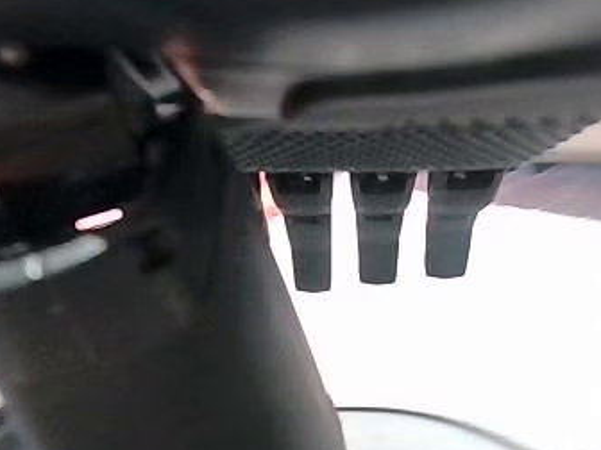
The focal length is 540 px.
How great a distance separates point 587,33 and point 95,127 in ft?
0.170

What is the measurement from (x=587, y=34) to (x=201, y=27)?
0.119 ft

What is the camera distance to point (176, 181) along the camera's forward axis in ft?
0.222

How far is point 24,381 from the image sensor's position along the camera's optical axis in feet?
0.219

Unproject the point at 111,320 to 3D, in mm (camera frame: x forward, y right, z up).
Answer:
(66, -23, -12)

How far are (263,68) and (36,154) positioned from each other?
0.028m

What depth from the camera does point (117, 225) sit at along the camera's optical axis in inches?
2.58

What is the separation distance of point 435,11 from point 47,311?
0.171ft

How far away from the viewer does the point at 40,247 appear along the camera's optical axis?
6.9cm

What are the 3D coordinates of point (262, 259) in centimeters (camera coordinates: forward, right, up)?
(7.7, -0.5, -0.5)

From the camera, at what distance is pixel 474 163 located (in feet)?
0.266

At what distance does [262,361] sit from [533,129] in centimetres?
4.7

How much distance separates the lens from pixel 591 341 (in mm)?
740

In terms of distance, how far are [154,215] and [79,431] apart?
1.22 inches

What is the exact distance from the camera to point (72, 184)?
0.223 ft

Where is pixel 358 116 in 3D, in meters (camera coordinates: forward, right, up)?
(0.064, 0.007, 0.012)

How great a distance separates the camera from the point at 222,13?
0.178ft

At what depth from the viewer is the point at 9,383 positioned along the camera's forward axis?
67mm
